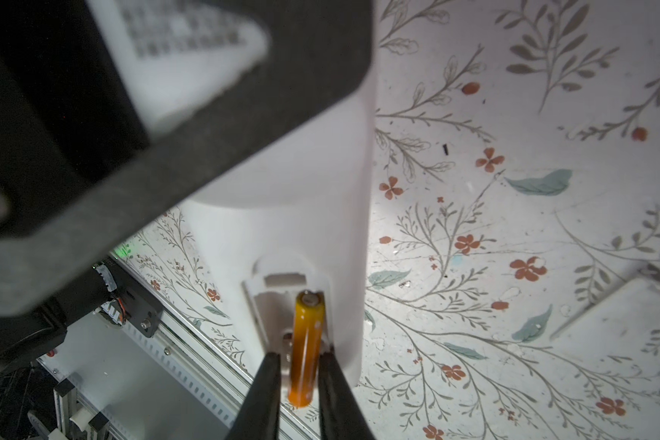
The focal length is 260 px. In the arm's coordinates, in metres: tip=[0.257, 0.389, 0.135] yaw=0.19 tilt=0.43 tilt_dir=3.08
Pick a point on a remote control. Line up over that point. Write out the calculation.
Remote control: at (286, 238)
Where the gripper would land: (297, 367)
Offset right in the image ≈ 0.003 m
Offset up in the image ≈ 0.056 m
Image right, in the arm's axes = (cos(yaw), sin(yaw)) = (cos(0.19), sin(0.19)) = (0.982, 0.189)
Image up, in the arm's axes = (-sin(yaw), cos(yaw)) = (-0.189, 0.982)
Move = offset right × image right + offset up × image up = 0.003 × (0.982, 0.189) + 0.056 × (-0.189, 0.982) = (-0.008, 0.056) m
Target = tip + move = (0.257, 0.389) + (-0.008, 0.056) = (0.249, 0.445) m
Length of the move = √((-0.008)² + 0.056²) = 0.057 m
Lined up before the move (within 0.02 m)? 0.057 ≥ 0.02, so no
